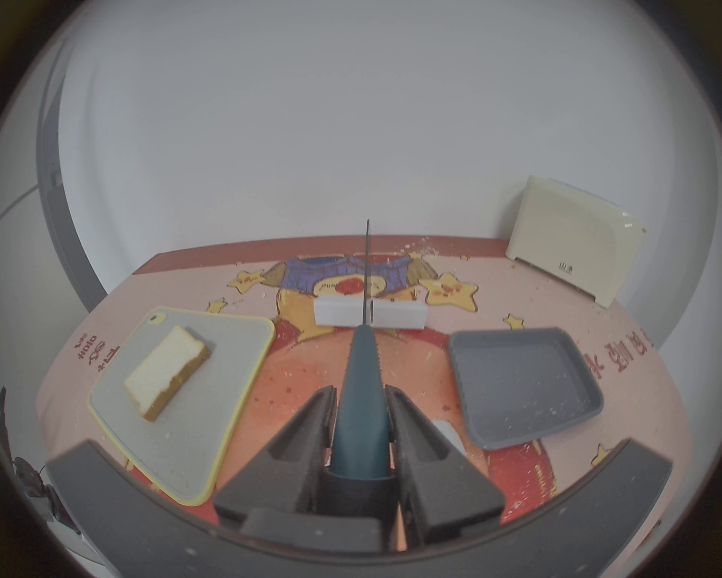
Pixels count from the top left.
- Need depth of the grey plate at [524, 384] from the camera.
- Looks like 16.6 cm.
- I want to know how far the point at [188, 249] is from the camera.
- About 54.2 cm from the camera.
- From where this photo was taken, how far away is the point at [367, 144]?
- It's about 31.3 cm away.
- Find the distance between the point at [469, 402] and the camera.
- 16.2 cm.
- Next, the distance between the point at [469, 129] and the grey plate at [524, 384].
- Roughly 40.6 cm.
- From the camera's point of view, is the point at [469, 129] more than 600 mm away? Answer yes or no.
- No.
